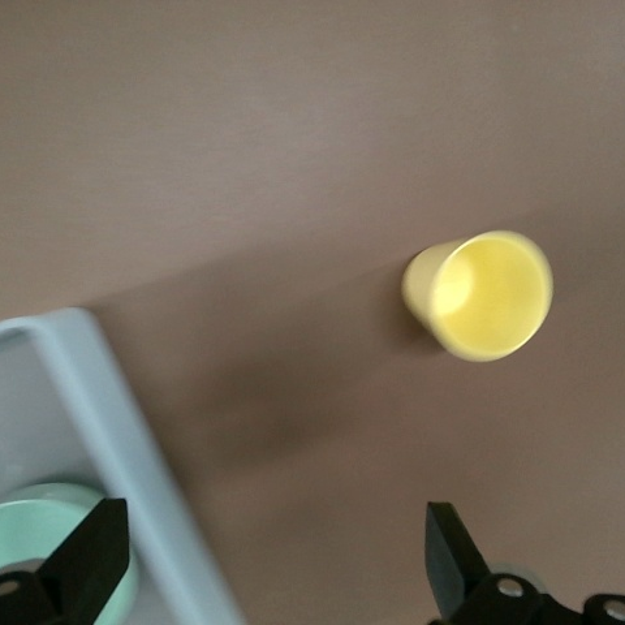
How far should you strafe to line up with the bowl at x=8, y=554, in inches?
left: 8.2 in
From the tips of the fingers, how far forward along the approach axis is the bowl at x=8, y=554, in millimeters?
186 mm
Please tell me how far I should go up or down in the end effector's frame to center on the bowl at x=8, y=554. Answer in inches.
down: 4.9 in
